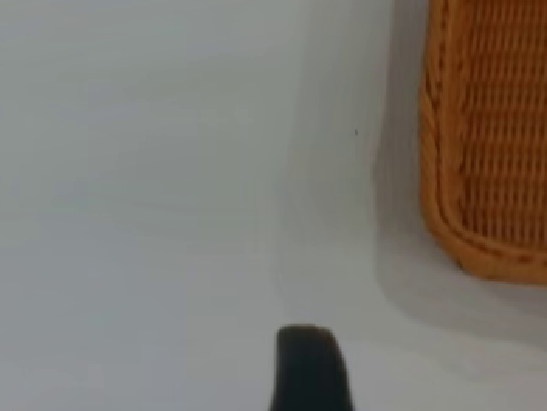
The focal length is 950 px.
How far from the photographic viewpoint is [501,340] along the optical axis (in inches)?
22.12

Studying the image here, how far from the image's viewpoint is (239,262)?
572 millimetres

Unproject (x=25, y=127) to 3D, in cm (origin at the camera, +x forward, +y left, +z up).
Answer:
(60.5, 16.1, 5.0)

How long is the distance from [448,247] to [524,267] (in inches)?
1.50

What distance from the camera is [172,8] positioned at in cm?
65.5

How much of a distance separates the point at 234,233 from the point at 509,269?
6.39 inches

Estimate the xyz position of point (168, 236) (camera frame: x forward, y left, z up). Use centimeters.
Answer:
(57.7, 6.4, -1.9)

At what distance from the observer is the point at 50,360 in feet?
1.764

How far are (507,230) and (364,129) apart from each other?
0.111m

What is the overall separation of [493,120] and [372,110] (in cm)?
7.5

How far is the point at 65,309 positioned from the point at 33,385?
4.7 centimetres

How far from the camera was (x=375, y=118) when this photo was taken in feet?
2.049

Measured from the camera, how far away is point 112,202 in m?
0.585

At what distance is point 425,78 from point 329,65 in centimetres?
11.6

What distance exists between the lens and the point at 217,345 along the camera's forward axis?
1.800 ft

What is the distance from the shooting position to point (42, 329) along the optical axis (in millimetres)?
545

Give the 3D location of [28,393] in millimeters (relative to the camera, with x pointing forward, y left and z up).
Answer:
(529, 137, -105)

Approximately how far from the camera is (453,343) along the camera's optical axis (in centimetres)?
56.0
